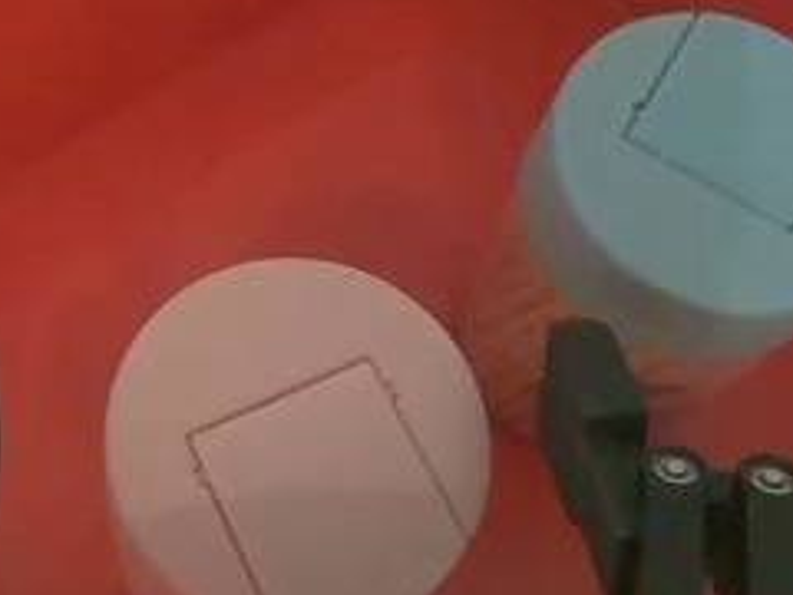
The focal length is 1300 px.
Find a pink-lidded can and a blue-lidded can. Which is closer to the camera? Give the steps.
Pink-lidded can: at (295, 444), depth ≈ 16.3 cm
Blue-lidded can: at (705, 160), depth ≈ 18.4 cm
Comparison: 16.3 < 18.4
Answer: pink-lidded can
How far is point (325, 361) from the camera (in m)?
0.167
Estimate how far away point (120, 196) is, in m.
0.267
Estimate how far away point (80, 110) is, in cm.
26.5
